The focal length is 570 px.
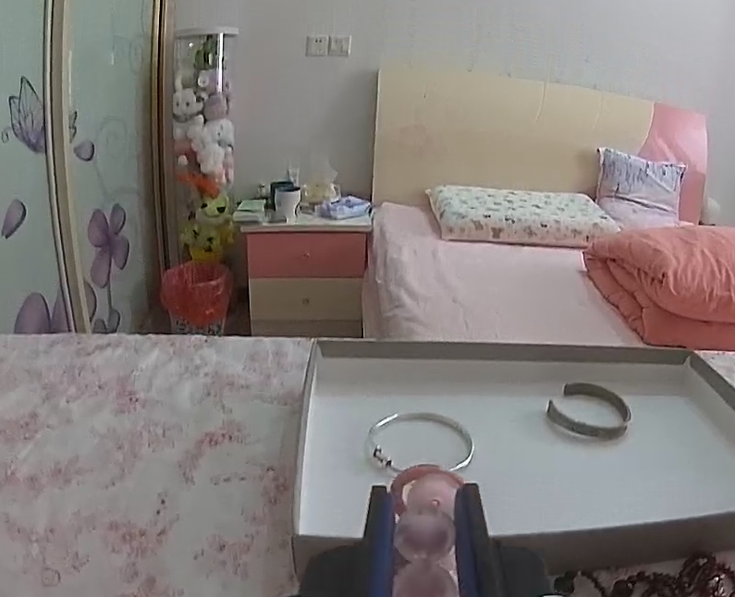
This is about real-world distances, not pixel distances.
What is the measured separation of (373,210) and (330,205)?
20.2 cm

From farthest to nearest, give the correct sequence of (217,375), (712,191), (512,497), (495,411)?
(712,191)
(217,375)
(495,411)
(512,497)

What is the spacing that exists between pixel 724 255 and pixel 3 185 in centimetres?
174.5

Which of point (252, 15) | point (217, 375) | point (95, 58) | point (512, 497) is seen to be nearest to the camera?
point (512, 497)

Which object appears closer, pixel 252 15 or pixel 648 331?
pixel 648 331

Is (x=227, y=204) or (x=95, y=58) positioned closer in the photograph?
(x=95, y=58)

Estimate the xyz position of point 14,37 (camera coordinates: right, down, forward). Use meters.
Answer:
(-0.859, -0.649, 1.069)

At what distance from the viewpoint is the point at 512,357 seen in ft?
1.428

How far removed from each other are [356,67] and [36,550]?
217.1 centimetres

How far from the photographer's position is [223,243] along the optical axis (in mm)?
2122

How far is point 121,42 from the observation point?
5.569ft

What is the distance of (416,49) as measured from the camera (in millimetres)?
2126

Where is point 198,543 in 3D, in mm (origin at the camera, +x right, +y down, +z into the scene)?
(-93, 127, 272)

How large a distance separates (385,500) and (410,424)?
0.273 m

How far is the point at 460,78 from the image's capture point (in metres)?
2.118

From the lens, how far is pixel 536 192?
218.2 cm

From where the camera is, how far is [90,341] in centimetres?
49.2

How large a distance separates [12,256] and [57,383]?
100.8cm

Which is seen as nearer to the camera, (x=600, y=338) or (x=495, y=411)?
(x=495, y=411)

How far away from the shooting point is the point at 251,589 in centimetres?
24.6

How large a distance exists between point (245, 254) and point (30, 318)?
3.141ft

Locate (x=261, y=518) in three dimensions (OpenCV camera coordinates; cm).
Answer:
(-6.1, 12.0, 29.3)

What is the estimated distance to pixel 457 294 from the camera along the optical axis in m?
1.457
